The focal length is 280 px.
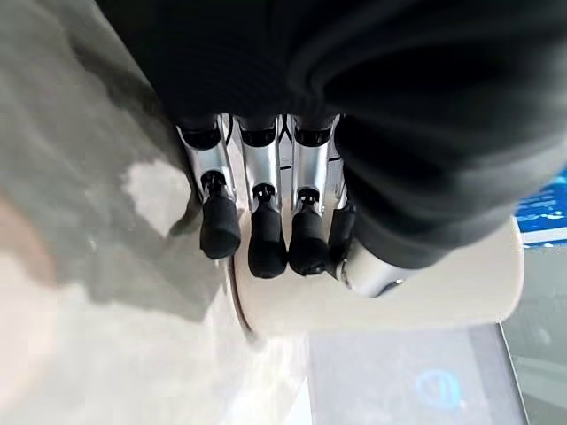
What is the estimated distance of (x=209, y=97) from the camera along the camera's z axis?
0.078 metres

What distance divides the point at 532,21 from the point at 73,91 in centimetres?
9.7

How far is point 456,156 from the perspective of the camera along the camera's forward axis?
0.052m

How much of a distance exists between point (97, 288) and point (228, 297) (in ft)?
0.288

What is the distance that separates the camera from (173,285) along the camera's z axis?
104mm

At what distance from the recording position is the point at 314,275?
157mm

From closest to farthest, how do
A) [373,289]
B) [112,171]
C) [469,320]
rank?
[112,171], [373,289], [469,320]

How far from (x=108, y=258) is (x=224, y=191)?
61 mm

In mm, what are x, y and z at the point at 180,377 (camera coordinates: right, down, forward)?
(-39, 55, 100)

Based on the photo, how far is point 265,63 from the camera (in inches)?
2.49

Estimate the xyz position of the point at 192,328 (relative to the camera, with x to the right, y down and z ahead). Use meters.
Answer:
(-0.039, 0.041, 0.113)

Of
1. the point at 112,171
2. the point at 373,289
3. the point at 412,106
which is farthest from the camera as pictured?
the point at 373,289

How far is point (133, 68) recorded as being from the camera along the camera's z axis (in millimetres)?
97

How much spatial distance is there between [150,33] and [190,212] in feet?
0.242

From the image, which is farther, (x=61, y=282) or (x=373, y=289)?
(x=373, y=289)

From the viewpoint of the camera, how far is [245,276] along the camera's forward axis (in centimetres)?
16.2

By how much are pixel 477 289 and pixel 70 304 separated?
17.2cm

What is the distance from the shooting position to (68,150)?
0.223 feet

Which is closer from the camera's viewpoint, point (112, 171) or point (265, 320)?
point (112, 171)

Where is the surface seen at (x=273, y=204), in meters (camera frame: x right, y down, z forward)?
(-0.008, -0.012, 0.140)

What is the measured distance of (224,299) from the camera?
14.9 centimetres

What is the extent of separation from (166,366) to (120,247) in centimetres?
4.4

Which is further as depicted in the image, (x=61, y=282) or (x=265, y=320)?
(x=265, y=320)
